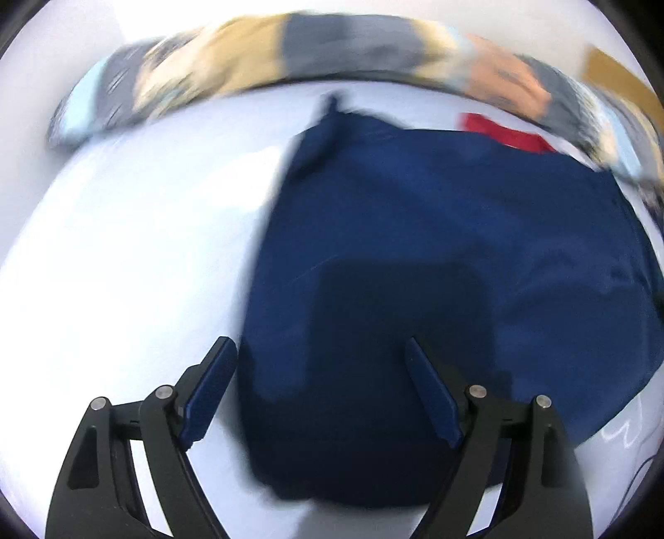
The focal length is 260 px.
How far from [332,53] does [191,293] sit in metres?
0.366

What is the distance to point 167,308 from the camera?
0.455ft

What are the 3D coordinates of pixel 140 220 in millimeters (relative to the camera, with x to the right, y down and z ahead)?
(-157, -46, 182)

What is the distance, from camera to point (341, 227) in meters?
0.145

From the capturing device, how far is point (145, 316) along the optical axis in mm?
136

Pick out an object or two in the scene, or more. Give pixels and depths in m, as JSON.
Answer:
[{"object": "navy garment", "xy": [436, 249], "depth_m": 0.134}]

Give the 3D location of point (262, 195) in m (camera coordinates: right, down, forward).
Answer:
(-0.042, -0.058, 0.181)

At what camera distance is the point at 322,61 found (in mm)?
283

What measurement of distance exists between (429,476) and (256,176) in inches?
9.04

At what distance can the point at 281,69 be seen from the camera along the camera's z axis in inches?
11.64

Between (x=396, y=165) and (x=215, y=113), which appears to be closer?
(x=396, y=165)

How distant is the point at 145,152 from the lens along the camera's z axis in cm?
25.2

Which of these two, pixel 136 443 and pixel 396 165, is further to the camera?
pixel 396 165

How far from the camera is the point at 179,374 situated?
0.118m

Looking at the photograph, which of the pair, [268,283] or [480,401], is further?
[268,283]

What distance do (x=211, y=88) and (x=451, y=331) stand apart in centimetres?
46.6

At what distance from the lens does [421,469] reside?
8.3cm
